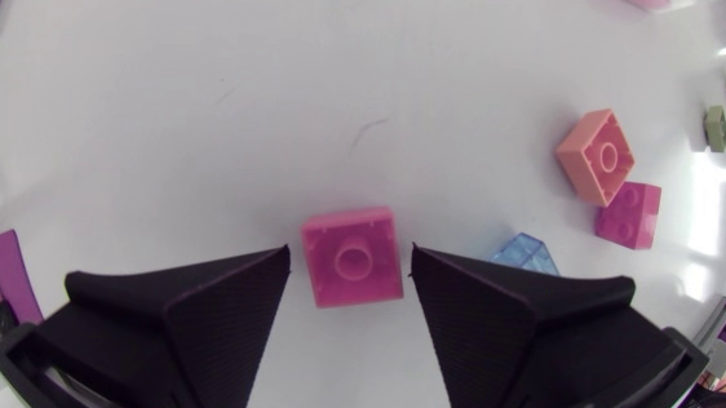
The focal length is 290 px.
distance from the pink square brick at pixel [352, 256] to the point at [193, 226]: 7.7 centimeters
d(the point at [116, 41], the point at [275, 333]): 18.6 centimeters
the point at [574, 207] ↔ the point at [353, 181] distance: 11.1 centimeters
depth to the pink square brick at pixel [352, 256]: 10.1 centimeters
